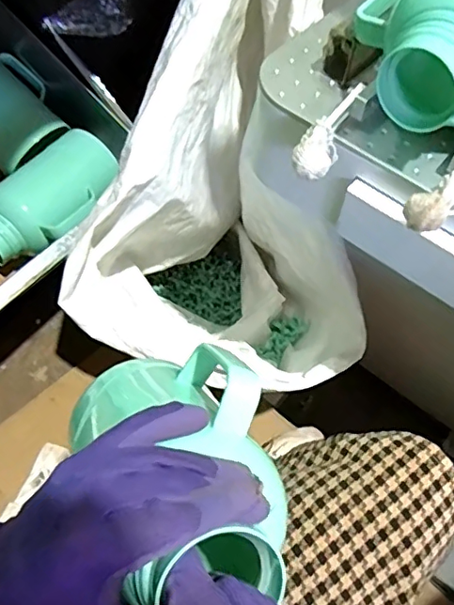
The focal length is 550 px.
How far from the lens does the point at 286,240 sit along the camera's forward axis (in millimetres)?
886

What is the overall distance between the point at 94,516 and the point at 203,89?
0.70 m

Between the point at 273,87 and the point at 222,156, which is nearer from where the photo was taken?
the point at 273,87

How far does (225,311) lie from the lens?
1.12 meters

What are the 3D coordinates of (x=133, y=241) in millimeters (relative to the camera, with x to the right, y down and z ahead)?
(-159, -103, 945)

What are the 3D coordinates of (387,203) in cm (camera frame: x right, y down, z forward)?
(14.9, -9.2, 50.5)

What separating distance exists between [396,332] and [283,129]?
560 millimetres

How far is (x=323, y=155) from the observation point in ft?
1.55

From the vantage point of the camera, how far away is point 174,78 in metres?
0.77

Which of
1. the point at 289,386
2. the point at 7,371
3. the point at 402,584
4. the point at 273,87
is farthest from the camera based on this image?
the point at 7,371

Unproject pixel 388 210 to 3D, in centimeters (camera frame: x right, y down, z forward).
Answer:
(15.0, -8.5, 50.7)

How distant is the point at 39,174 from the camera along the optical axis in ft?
2.93

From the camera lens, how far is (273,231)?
2.984 feet

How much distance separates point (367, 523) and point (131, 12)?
86.0 cm

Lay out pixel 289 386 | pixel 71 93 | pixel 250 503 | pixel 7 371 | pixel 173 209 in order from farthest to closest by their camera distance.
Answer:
pixel 71 93, pixel 7 371, pixel 173 209, pixel 289 386, pixel 250 503

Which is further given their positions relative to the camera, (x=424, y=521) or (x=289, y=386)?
(x=289, y=386)

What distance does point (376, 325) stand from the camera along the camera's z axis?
39.24 inches

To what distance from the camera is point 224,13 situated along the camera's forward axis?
80.2cm

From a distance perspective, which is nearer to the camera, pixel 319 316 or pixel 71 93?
pixel 319 316

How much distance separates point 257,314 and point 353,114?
506 millimetres

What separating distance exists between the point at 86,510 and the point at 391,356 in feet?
2.69

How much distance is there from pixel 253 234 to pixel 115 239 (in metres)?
0.28

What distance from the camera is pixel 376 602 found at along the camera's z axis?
38.6 centimetres
